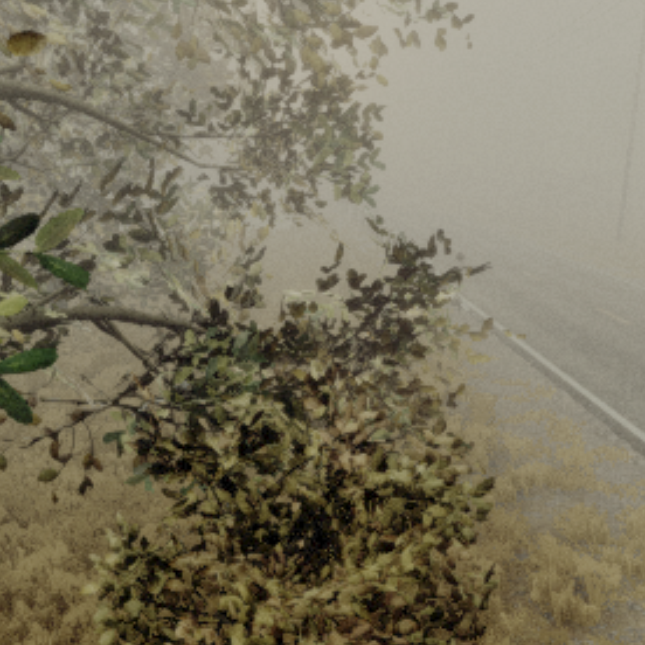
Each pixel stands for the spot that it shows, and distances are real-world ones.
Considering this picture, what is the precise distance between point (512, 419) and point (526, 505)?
3505 mm

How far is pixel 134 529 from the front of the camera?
17.3ft

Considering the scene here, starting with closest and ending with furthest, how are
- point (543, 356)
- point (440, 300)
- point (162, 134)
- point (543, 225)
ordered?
point (440, 300) → point (162, 134) → point (543, 356) → point (543, 225)

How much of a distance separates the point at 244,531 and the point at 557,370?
41.4 feet

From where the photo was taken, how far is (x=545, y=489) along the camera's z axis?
34.8 ft

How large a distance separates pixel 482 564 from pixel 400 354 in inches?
106

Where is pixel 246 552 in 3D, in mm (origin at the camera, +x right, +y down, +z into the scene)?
(-497, 1599, 5117)

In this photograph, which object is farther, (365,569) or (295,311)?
(295,311)

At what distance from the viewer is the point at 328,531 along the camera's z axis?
5.29m

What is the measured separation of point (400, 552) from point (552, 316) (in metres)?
17.7

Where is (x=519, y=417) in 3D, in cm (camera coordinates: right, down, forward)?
(377, 180, 1363)

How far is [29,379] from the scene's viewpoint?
16076 millimetres

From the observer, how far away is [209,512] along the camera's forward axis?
200 inches

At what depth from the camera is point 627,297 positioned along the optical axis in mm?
24129

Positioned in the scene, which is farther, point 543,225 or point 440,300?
point 543,225

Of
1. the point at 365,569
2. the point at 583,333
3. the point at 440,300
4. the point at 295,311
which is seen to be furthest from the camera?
the point at 583,333

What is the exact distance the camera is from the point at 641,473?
36.1 feet

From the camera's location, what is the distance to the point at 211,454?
17.3 ft

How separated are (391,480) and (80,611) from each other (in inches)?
184

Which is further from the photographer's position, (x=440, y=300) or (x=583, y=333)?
(x=583, y=333)

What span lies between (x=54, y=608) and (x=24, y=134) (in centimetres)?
618
